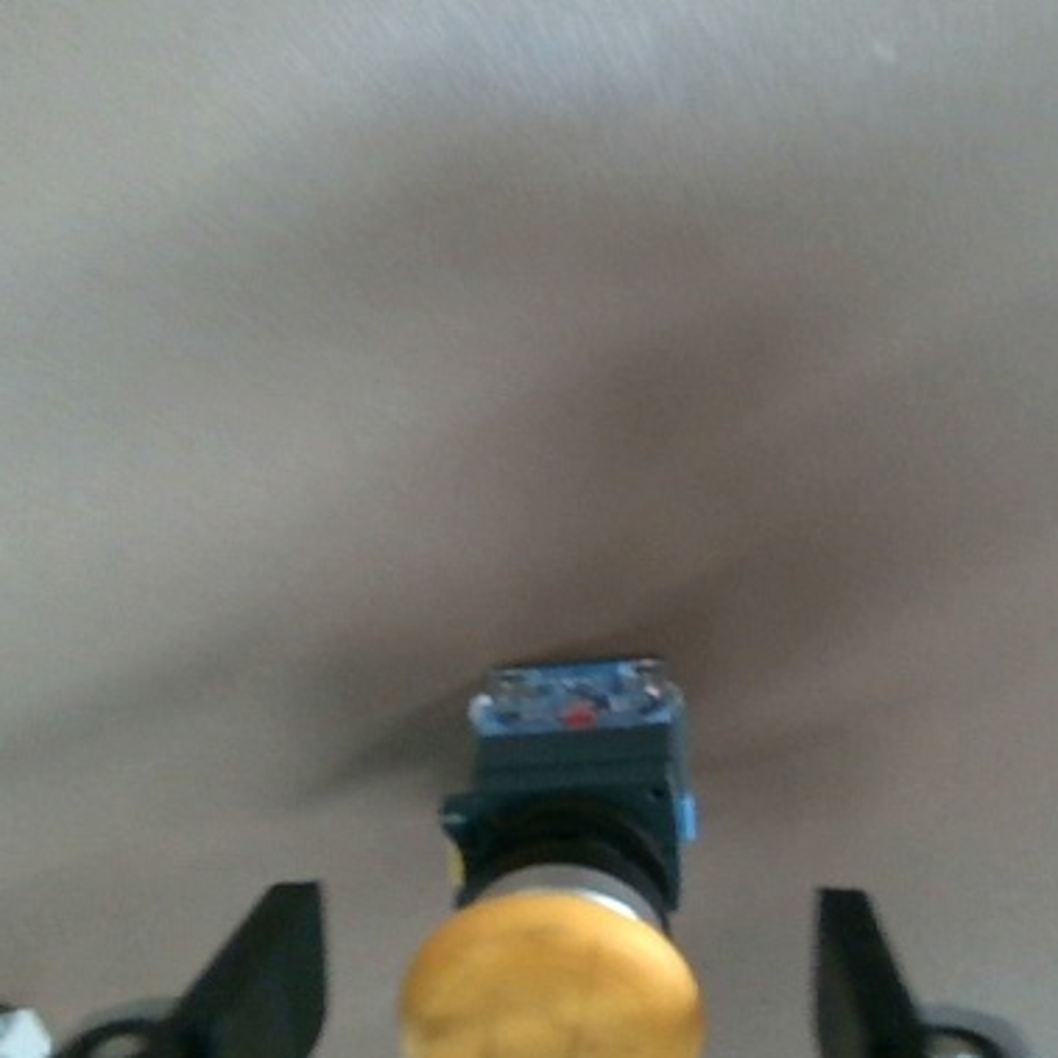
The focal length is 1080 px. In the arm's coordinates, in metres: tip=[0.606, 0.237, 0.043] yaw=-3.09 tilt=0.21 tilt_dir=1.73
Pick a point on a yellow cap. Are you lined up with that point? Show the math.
Yellow cap: pixel (551, 1003)
Where the gripper would land: (577, 936)
Offset right in the image ≈ -0.001 m
Offset up in the image ≈ 0.017 m, ignoring height (the point only appears below the landing spot because of the viewpoint)
Image right, in the arm's axes = (cos(yaw), sin(yaw)) = (cos(-3.09), sin(-3.09)) = (-0.999, -0.052)
Image up, in the arm's axes = (-sin(yaw), cos(yaw)) = (0.052, -0.999)
Move = offset right × image right + offset up × image up = -0.001 × (-0.999, -0.052) + 0.017 × (0.052, -0.999) = (0.002, -0.017) m
New position = tip + move = (0.606, 0.237) + (0.002, -0.017) = (0.608, 0.220) m
Length of the move = √(0.002² + (-0.017)²) = 0.017 m
Lined up (within 0.02 m)? 0.017 < 0.02, so yes
